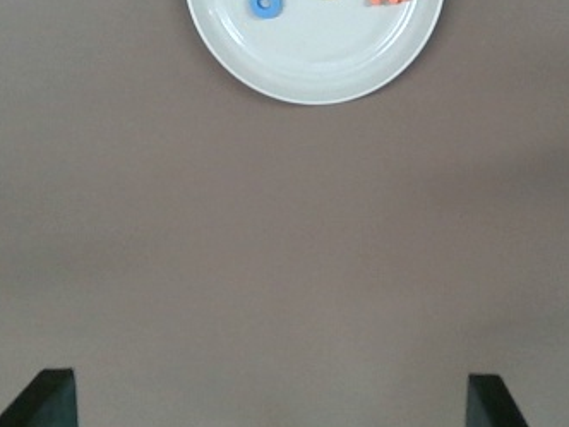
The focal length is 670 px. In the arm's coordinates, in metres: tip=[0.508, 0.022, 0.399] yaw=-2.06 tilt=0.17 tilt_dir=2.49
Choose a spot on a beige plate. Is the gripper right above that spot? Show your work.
Beige plate: pixel (314, 67)
Going straight down, the gripper lands at: (316, 86)
Error right in the image ≈ -0.002 m
Error up in the image ≈ 0.015 m
Image right, in the arm's axes = (cos(yaw), sin(yaw)) = (cos(-2.06), sin(-2.06)) = (-0.470, -0.883)
Image up, in the arm's axes = (-sin(yaw), cos(yaw)) = (0.883, -0.470)
Move = error right × image right + error up × image up = -0.002 × (-0.470, -0.883) + 0.015 × (0.883, -0.470) = (0.014, -0.005) m
Target = tip + move = (0.508, 0.022) + (0.014, -0.005) = (0.522, 0.017) m
Distance to move = √(0.014² + (-0.005)²) = 0.015 m
Lined up (within 0.02 m)? 0.015 < 0.02, so yes
